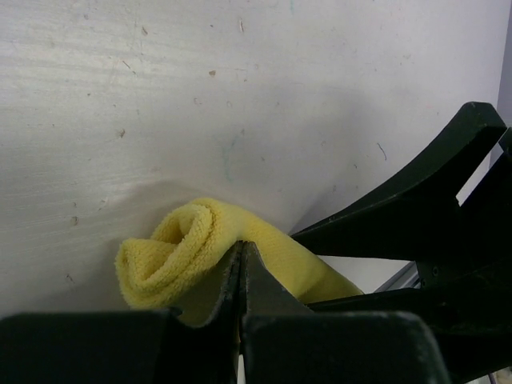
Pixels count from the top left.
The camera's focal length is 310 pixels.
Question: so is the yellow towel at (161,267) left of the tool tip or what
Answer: Yes.

